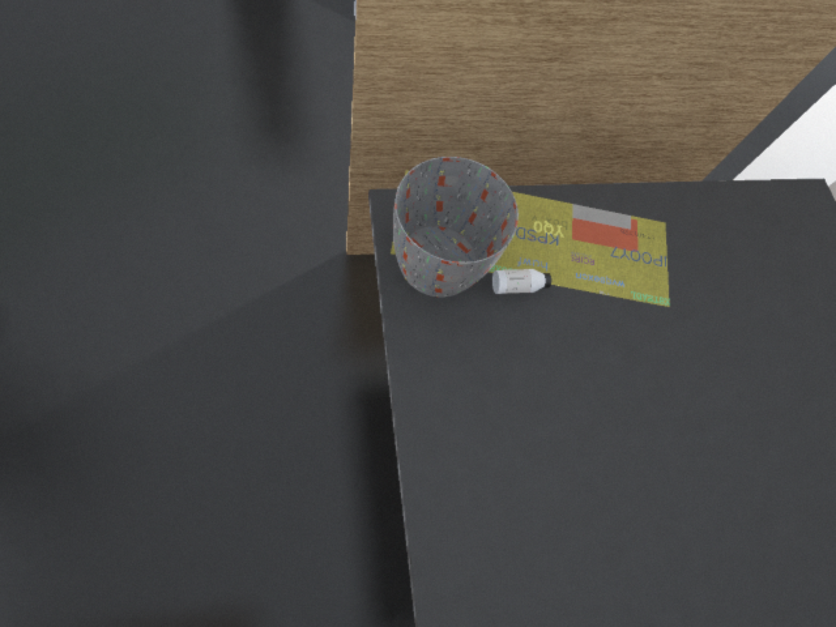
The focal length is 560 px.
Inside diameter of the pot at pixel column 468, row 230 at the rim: 0.211 m
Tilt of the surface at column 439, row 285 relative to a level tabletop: 81 deg
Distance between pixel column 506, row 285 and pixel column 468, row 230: 0.145 m
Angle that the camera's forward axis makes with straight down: 24 deg
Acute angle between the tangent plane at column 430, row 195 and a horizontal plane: 82 deg
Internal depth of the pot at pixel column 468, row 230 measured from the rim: 0.189 m
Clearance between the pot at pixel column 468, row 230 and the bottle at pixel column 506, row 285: 0.022 m
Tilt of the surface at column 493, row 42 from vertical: 0 deg
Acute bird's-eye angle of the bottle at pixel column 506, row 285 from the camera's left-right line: 6 deg
